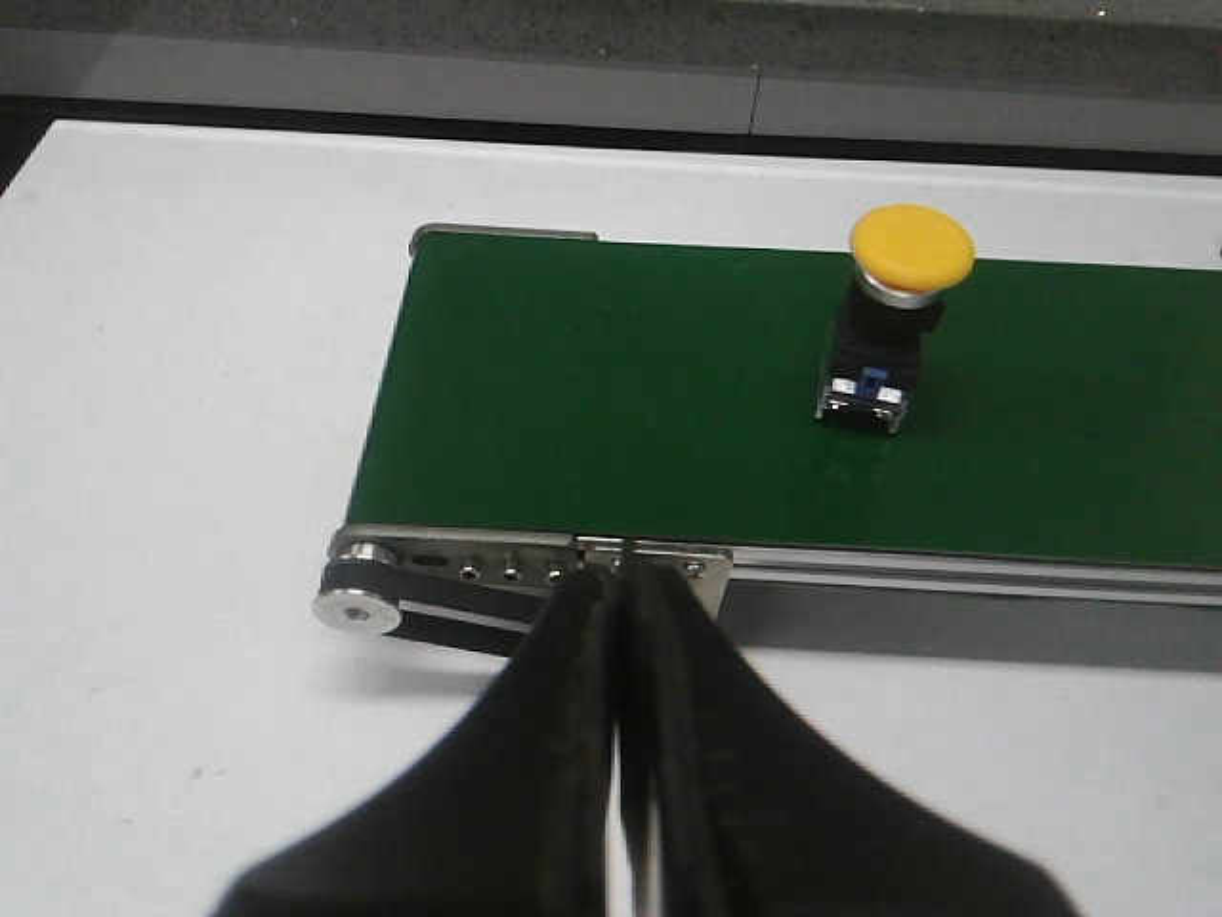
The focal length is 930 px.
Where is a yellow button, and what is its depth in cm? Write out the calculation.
Position in the image: (909, 247)
Edge pixels: (852, 248), (972, 248)
Apparent span = 972 - 852 = 120 px
Physical span ≈ 3.8 cm
Distance = focal length · physical span / apparent span = 930 · 3.8 / 120 = 29.4 cm
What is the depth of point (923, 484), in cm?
32.4
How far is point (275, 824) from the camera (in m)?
0.311
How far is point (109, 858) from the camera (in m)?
0.301
